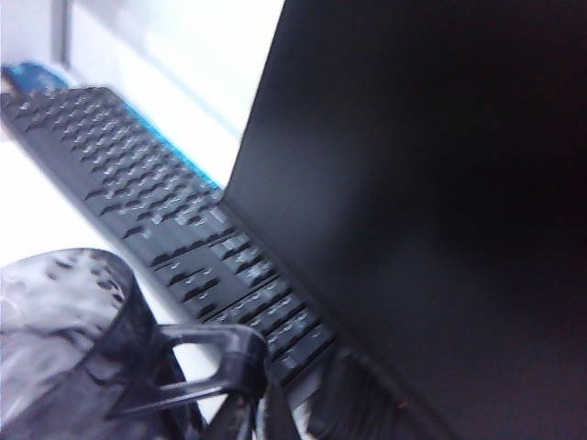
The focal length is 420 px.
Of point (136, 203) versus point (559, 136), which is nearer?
point (559, 136)

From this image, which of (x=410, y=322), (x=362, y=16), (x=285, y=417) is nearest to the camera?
(x=285, y=417)

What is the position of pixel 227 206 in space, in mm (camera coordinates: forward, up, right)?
(335, 10, -58)

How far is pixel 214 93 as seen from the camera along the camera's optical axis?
0.454m

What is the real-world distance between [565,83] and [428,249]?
9.7 centimetres

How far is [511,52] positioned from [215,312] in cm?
26.5

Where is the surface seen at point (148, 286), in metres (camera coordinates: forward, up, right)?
(0.357, -0.058, -0.129)

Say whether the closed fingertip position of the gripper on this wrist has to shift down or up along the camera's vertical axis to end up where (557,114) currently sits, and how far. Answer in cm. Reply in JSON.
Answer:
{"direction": "up", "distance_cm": 7.9}

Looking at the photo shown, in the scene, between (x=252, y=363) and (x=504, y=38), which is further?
(x=504, y=38)

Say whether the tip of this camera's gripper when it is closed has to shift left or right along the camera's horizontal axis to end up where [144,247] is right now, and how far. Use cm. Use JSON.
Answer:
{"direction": "left", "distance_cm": 12.3}

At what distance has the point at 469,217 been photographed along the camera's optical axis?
20.3cm

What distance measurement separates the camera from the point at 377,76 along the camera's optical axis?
0.217 m

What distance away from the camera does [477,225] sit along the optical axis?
201 millimetres

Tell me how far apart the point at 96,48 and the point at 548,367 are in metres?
0.623

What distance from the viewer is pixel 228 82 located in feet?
1.443

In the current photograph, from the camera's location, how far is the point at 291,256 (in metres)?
0.299

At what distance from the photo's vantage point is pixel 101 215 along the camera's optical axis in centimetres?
37.0

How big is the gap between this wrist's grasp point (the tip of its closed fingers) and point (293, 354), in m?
0.242

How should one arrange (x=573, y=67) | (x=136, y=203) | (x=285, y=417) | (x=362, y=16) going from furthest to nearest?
(x=136, y=203) → (x=362, y=16) → (x=573, y=67) → (x=285, y=417)

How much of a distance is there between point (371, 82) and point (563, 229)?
0.115 m

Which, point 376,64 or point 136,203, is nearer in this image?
point 376,64

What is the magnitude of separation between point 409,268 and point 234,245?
205mm

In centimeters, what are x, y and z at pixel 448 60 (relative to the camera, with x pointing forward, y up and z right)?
(19.1, 7.2, 6.8)

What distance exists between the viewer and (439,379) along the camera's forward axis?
0.239 metres

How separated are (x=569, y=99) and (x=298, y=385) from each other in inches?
9.98

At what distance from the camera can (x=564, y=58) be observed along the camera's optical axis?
0.161 m

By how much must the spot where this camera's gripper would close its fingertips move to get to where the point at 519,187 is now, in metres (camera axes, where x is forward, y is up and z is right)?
(0.088, 0.051, 0.106)
